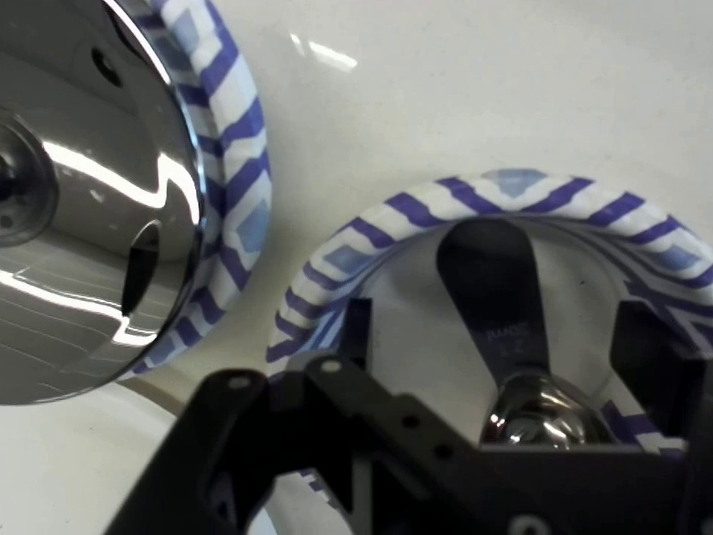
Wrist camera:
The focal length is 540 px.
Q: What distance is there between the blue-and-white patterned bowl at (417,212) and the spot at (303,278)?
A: 3.9 centimetres
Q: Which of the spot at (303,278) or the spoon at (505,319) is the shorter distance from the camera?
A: the spot at (303,278)
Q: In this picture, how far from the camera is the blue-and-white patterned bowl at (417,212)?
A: 14.3 centimetres
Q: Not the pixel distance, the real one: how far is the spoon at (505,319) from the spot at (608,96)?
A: 8.1 centimetres
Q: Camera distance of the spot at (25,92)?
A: 13.9 centimetres
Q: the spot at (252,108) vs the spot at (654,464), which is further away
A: the spot at (252,108)
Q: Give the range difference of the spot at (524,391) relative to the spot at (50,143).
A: 4.8 centimetres
